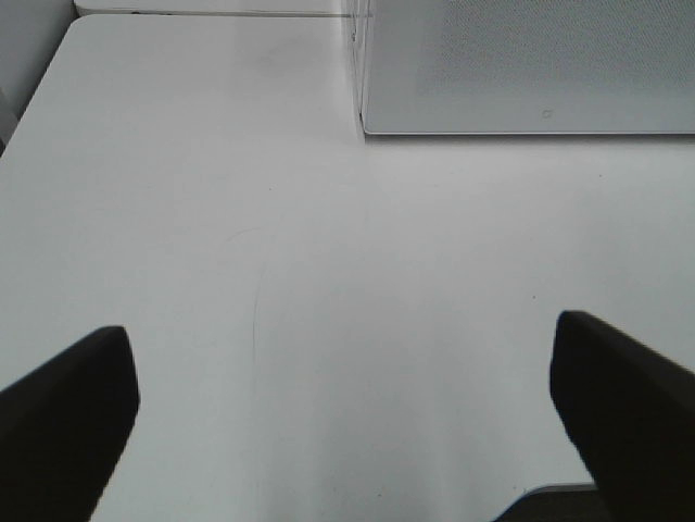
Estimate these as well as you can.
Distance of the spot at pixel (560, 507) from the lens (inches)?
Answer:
About 12.9 inches
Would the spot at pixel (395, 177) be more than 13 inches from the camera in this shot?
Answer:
Yep
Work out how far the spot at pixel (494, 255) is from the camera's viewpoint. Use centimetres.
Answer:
About 45.0 centimetres
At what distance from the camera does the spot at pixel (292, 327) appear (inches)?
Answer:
About 15.8 inches
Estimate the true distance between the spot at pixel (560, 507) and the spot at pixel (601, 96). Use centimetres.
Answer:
About 36.0 centimetres
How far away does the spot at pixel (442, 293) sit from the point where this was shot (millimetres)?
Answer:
About 425 millimetres
